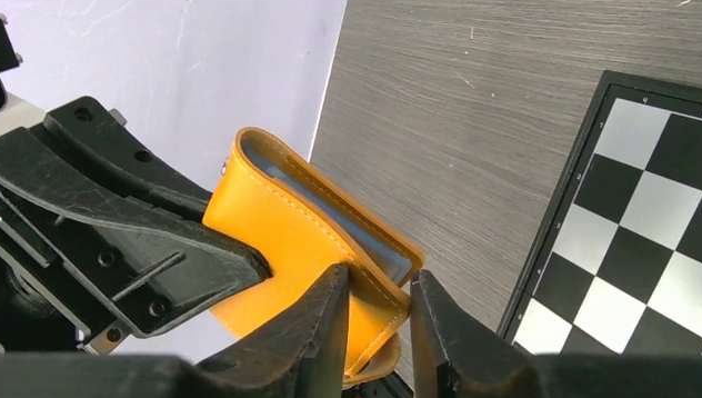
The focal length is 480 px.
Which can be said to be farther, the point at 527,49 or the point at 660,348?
the point at 527,49

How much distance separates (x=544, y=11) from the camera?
0.366m

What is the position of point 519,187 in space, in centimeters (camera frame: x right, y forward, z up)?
(13.4, 37.2, 0.9)

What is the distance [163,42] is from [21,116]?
40.3 cm

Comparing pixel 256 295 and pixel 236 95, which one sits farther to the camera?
pixel 236 95

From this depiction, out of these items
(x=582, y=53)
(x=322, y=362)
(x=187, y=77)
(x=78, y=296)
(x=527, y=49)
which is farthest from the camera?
(x=187, y=77)

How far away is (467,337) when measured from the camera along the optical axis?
8.8 centimetres

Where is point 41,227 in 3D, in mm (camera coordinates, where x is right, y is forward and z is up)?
(-124, 202, -12)

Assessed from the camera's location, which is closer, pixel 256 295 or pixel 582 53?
pixel 256 295

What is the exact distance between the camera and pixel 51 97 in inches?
22.35

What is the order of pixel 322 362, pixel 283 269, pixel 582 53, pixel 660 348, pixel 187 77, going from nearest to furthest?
pixel 322 362
pixel 283 269
pixel 660 348
pixel 582 53
pixel 187 77

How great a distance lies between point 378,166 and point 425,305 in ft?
1.418

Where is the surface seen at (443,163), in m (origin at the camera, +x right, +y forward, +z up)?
(0.088, 0.447, 0.032)

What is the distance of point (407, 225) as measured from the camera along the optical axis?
485mm

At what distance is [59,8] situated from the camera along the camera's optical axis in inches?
21.32

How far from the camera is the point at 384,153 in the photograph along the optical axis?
52.7cm

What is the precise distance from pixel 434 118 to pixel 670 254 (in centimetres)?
25.5

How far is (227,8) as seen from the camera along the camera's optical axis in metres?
0.615

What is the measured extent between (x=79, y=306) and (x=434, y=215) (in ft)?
1.014

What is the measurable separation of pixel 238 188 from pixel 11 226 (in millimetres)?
108

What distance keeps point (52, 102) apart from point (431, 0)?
43.3 centimetres

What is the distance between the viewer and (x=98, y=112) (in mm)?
225

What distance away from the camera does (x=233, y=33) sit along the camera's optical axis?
63.1 centimetres
